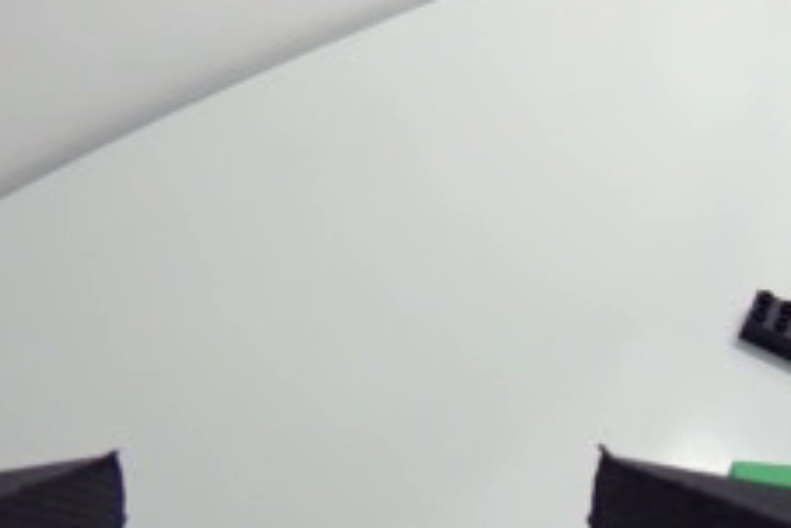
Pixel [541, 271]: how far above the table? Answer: It's 0 cm up.
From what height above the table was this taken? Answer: The camera is at 38 cm.
